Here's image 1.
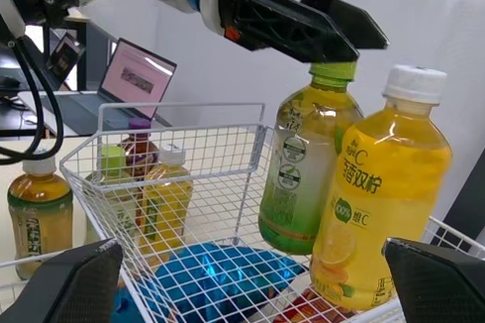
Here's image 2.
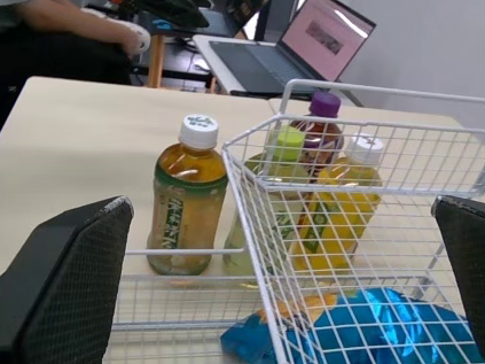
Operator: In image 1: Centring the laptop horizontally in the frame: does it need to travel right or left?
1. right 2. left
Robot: 1
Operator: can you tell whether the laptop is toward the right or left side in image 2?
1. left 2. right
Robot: 2
